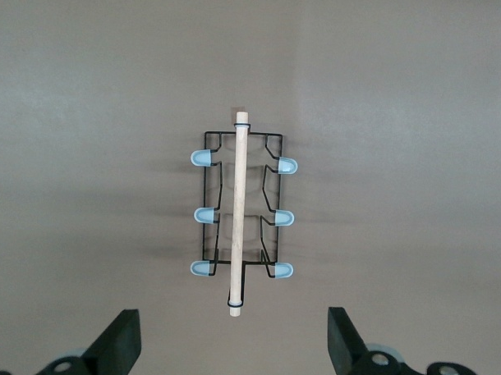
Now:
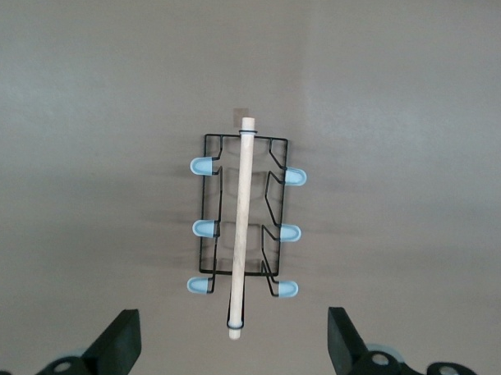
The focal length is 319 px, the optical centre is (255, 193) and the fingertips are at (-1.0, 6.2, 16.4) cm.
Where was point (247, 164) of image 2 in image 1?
[242, 153]
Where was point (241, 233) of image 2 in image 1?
[238, 217]
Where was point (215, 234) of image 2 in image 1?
[215, 220]
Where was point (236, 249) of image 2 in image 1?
[234, 233]
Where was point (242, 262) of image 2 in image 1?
[240, 244]
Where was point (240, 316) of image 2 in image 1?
[239, 295]
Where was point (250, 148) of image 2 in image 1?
[245, 140]
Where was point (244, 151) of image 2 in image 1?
[239, 142]
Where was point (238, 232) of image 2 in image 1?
[235, 217]
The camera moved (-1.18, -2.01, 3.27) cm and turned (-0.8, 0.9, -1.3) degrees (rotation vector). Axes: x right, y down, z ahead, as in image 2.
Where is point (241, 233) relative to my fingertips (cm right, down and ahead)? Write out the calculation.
In image 1: (238, 217)
Lens distortion: small
Without the rotation = (238, 217) rotated by (0.8, -0.9, 1.3) degrees = (232, 212)
Parallax in y = 212 - 233 = -21 px
Pixels from centre = 212 - 193 = 19 px
Depth = (focal length * move down - pixels from centre * move ahead) / parallax = (319 * (-2.01) - 19 * 3.27) / (-21) = (-641.19 - 62.13) / (-21) = -703.32 / (-21) = 33.5 cm
Right of the camera = (x - centre x) * depth / focal length = (241 - 255) * 33.5 / 319 = -1.5 cm
Down from the camera = (y - centre y) * depth / focal length = (233 - 193) * 33.5 / 319 = 4.2 cm
From the fingertips = (right, down, depth) - fingertips = (-1.5, 4.2, 33.5) - (-1.0, 6.2, 16.4) = (-0.5, -2.0, 17.1) cm
Between the fingers? no
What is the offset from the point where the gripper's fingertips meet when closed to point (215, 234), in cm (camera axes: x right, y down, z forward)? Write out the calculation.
In image 1: (215, 220)
Lens distortion: small
Without the rotation = (215, 220) rotated by (0.8, -0.9, 1.3) degrees = (209, 215)
Parallax in y = 215 - 234 = -19 px
Pixels from centre = 215 - 193 = 22 px
Depth = (focal length * move down - pixels from centre * move ahead) / parallax = (319 * (-2.01) - 22 * 3.27) / (-19) = (-641.19 - 71.94) / (-19) = -713.13 / (-19) = 37.5 cm
Right of the camera = (x - centre x) * depth / focal length = (215 - 255) * 37.5 / 319 = -4.7 cm
Down from the camera = (y - centre y) * depth / focal length = (234 - 193) * 37.5 / 319 = 4.8 cm
From the fingertips = (right, down, depth) - fingertips = (-4.7, 4.8, 37.5) - (-1.0, 6.2, 16.4) = (-3.7, -1.4, 21.1) cm
Between the fingers? no
